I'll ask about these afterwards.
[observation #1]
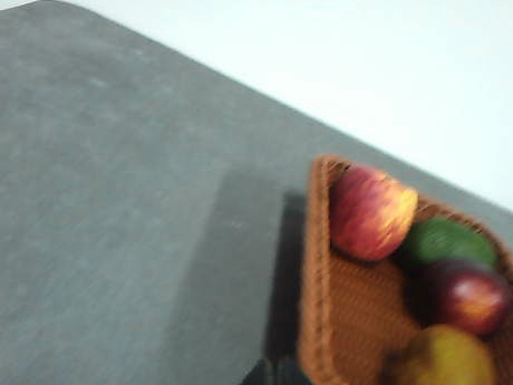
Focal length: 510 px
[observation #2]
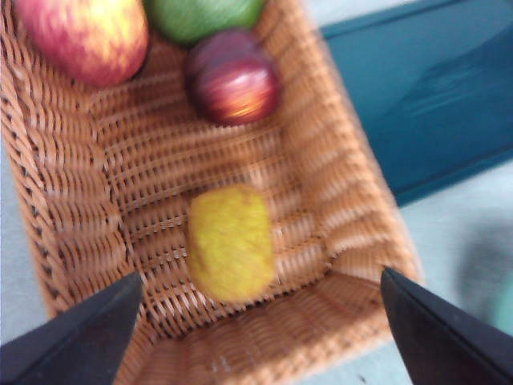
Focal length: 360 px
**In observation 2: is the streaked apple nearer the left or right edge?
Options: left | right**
left

